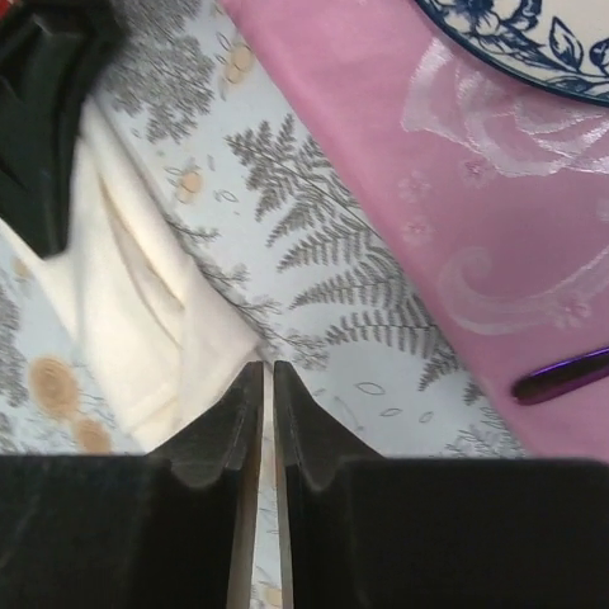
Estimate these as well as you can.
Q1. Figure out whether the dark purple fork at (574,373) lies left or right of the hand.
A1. right

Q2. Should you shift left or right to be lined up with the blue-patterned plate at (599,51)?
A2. right

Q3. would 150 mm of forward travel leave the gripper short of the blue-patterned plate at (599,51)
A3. no

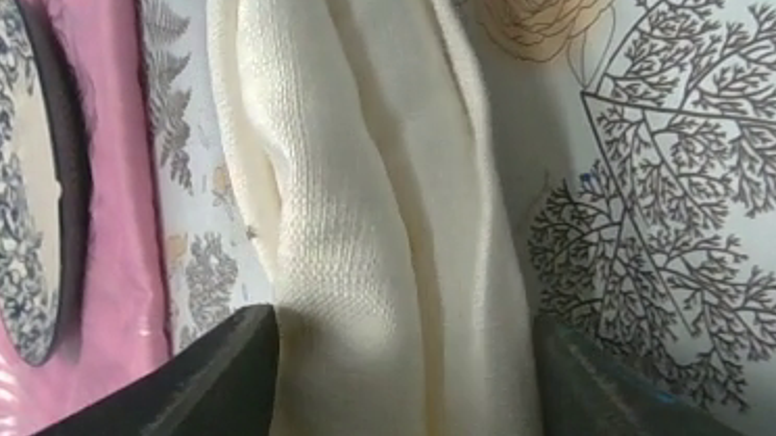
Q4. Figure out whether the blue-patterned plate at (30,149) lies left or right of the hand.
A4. left

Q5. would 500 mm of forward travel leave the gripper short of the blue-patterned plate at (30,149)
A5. no

